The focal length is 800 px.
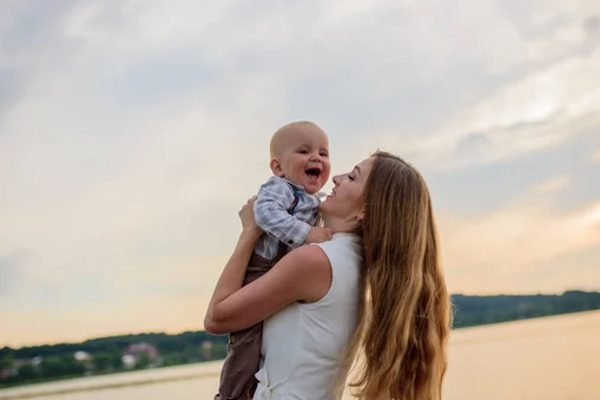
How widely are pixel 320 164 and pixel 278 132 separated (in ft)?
0.71

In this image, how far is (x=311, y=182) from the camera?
3064 millimetres

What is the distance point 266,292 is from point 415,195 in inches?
23.8

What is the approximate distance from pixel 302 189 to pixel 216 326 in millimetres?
682

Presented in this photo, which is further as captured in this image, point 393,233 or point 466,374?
point 466,374

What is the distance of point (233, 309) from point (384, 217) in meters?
0.57

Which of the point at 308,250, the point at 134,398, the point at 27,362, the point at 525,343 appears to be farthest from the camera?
the point at 27,362

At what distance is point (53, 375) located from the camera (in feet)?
138

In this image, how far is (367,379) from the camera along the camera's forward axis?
274 cm

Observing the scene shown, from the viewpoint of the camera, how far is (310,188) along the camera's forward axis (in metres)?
3.05

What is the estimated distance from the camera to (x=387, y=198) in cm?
264

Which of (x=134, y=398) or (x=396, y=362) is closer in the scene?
(x=396, y=362)

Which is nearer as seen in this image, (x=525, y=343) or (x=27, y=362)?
(x=525, y=343)

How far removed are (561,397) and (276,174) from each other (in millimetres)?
13183

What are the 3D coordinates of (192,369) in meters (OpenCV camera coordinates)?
(-6.20, 9.81, 46.13)

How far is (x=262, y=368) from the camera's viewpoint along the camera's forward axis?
2634 millimetres

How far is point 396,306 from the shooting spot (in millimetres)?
2624

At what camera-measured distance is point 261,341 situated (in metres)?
2.66

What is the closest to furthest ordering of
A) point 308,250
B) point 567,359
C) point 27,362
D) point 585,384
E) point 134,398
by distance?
point 308,250, point 585,384, point 567,359, point 134,398, point 27,362

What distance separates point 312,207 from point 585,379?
15.6 m

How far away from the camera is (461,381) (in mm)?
20073

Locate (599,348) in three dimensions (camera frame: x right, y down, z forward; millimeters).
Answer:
(8974, 4454, 24189)

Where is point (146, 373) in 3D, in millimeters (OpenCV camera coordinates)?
(-9126, 10321, 47504)
